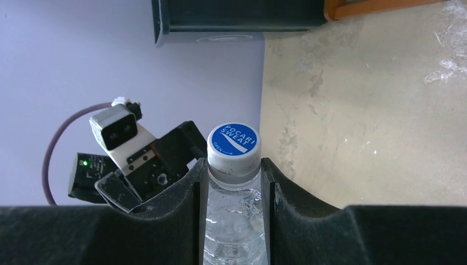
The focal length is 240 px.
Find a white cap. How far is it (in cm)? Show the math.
Position in the image: (234, 139)
Edges: (234, 122), (234, 189)
Size in pixels = 189 − 122 = 67 px
Actual size ≈ 3.6 cm
Distance from the camera = focal length × actual size ÷ size in pixels = 240 × 3.6 ÷ 67 = 12.9 cm
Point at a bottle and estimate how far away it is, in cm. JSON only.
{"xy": [234, 238], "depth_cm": 14.3}
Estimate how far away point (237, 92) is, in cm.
83.9
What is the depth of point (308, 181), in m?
0.64
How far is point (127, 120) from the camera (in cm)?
26.9
